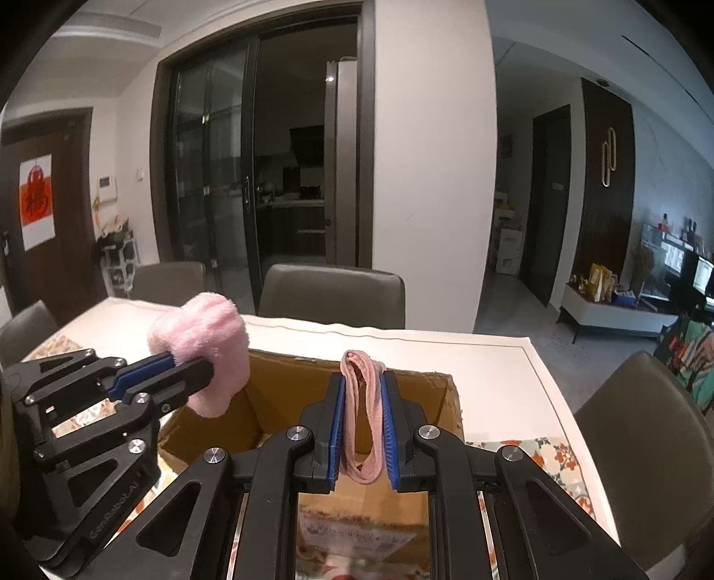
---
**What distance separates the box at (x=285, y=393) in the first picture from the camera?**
28.5 centimeters.

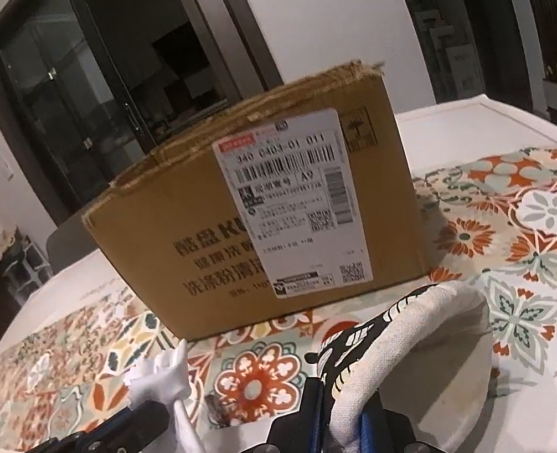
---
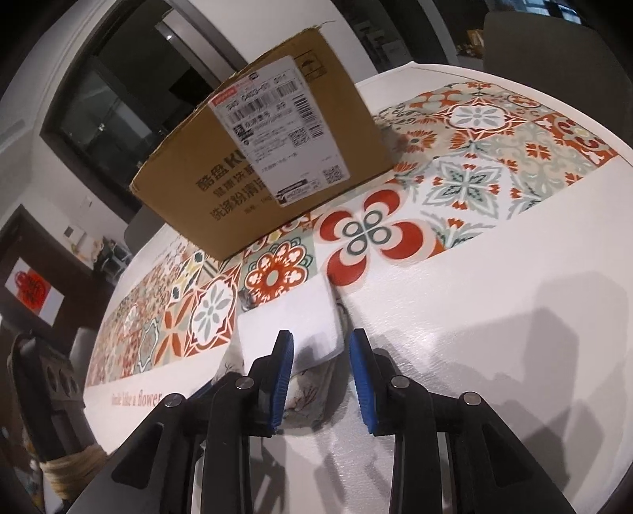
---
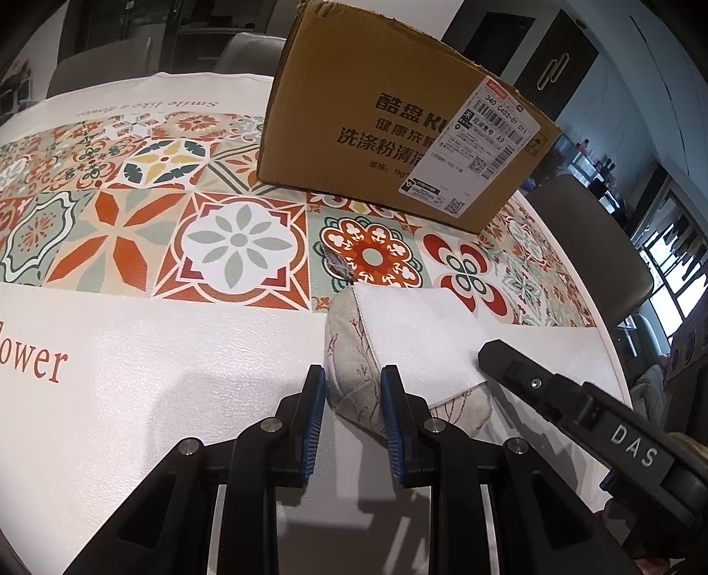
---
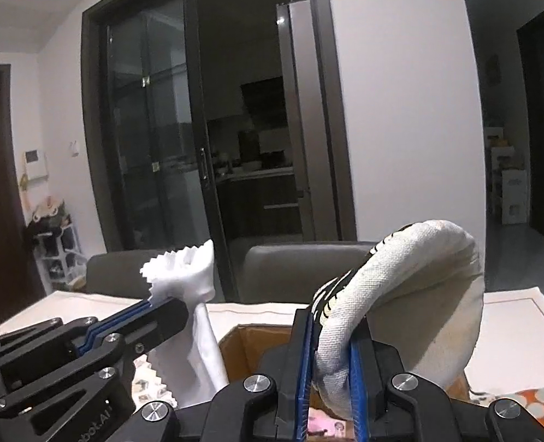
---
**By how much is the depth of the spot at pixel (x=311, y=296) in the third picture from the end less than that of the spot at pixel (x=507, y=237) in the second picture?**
6.9 centimeters.

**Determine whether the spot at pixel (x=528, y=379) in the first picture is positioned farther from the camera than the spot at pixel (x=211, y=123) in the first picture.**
Nope.

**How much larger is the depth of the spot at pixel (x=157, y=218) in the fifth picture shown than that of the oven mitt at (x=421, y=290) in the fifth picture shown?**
182.9 centimeters.

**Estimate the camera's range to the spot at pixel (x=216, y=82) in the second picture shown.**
345.0 centimeters.

